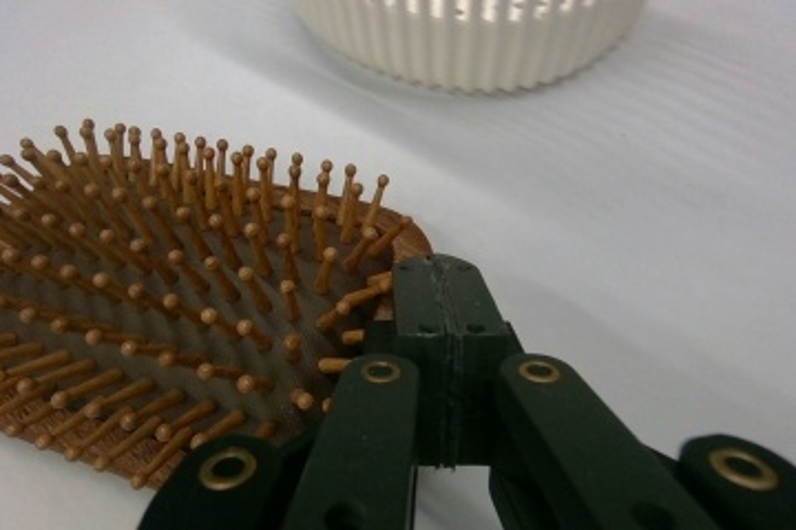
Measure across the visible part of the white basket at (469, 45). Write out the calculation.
Real size ≈ 10.1 cm
Edge pixels: (332, 46), (611, 46)
Size in the image = 611 - 332 = 279 px
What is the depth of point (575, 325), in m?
0.128
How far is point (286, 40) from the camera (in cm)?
19.9
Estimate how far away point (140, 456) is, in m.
0.092
